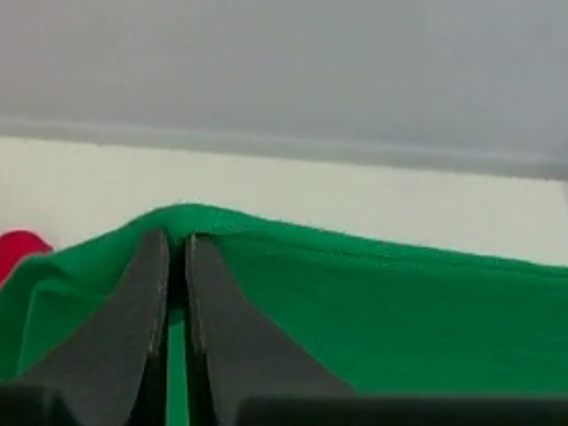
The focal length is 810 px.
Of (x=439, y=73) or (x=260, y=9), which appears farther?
(x=439, y=73)

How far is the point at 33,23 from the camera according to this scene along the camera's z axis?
0.72 m

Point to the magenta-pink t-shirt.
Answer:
(7, 254)

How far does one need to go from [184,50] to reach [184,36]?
0.062ft

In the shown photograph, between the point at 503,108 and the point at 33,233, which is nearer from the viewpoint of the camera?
the point at 33,233

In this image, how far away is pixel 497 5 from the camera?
29.97 inches

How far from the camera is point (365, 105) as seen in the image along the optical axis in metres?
0.86

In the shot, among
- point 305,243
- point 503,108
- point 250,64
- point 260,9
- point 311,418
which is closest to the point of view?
point 311,418

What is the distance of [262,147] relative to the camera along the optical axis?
0.89 metres

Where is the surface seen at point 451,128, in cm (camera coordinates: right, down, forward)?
(18.1, -9.3, 90.4)

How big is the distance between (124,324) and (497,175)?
88.2cm

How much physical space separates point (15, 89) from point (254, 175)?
264 millimetres

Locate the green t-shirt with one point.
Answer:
(459, 324)

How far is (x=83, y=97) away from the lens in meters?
0.81

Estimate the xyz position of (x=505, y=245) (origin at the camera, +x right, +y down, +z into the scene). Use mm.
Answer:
(230, 33, 882)

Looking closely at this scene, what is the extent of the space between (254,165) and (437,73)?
212mm

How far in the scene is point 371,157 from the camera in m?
0.91

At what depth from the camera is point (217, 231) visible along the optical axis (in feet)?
0.50

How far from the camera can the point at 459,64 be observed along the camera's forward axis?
0.82 m
